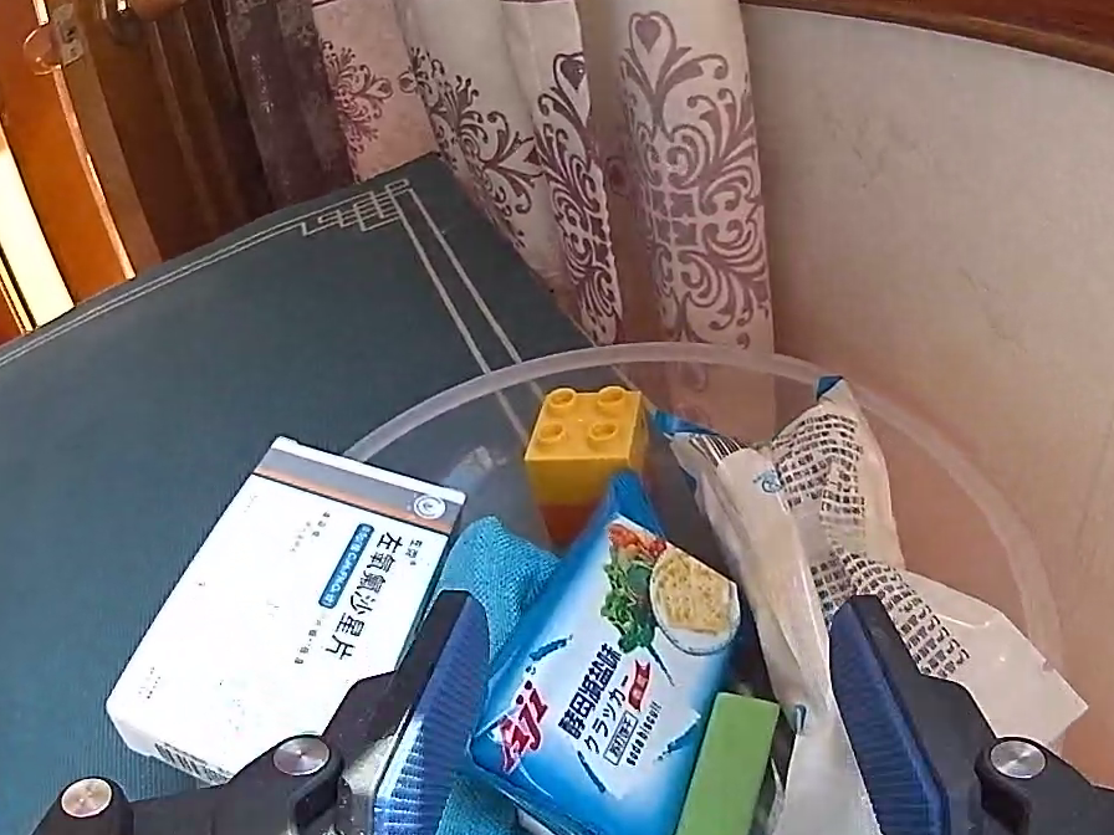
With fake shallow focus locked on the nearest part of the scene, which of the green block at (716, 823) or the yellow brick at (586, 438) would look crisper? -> the green block
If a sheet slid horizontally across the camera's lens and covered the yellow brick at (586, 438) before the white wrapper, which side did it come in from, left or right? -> left
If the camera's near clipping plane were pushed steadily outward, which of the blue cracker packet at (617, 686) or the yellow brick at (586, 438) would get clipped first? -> the blue cracker packet
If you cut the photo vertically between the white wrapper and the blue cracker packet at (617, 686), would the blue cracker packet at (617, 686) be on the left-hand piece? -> yes
